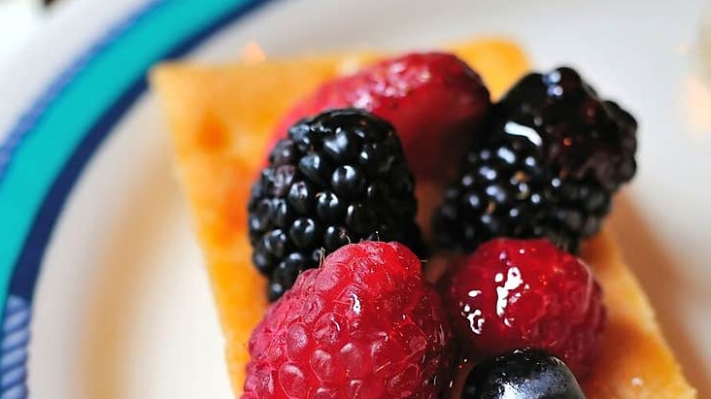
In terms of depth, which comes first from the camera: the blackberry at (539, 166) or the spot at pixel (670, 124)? the blackberry at (539, 166)
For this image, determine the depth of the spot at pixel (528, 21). approximately 10.1 inches
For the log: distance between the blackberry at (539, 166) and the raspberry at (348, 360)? approximately 1.5 inches
